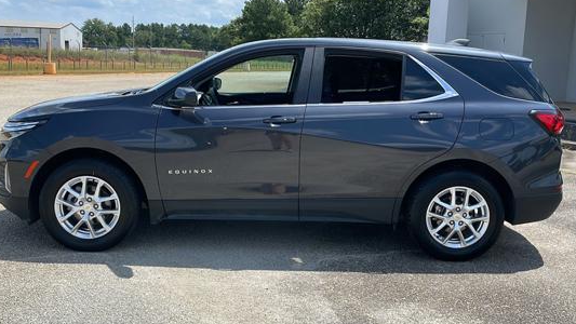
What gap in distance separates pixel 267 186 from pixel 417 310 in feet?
4.98

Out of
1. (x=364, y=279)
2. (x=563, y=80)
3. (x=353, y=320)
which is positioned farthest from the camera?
(x=563, y=80)

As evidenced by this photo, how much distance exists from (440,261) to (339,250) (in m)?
0.83

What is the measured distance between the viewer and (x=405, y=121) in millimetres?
4753

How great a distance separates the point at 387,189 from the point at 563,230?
224 cm

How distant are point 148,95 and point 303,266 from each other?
72.6 inches

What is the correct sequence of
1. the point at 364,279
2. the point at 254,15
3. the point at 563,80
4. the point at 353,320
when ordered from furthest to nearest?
1. the point at 254,15
2. the point at 563,80
3. the point at 364,279
4. the point at 353,320

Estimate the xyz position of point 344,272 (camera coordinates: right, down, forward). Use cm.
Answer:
(43, 85, 460)

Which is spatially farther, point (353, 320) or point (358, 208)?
point (358, 208)

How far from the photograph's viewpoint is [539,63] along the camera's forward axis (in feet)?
62.0

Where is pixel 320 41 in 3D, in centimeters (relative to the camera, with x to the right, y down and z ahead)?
(27, -101, 503)

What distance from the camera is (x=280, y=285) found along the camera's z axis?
170 inches

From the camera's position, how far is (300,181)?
4.78 m

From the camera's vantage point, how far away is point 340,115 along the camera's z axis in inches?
188

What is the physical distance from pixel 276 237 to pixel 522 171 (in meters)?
2.16

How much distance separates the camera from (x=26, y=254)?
4.80 meters

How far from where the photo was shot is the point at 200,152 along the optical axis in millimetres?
4762

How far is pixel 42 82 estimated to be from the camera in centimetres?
2809

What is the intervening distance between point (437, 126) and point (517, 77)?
878mm

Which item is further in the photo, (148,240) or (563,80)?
(563,80)

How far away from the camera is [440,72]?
16.0ft

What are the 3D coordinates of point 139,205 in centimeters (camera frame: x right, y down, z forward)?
(-121, 36, 492)
